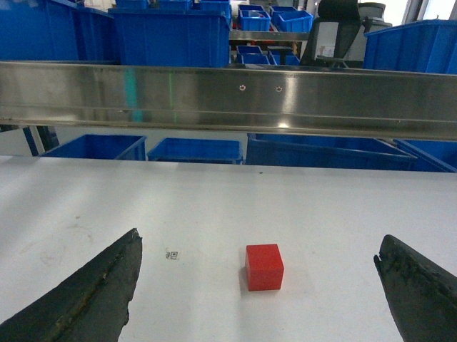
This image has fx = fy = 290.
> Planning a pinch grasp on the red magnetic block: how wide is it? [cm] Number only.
3.9
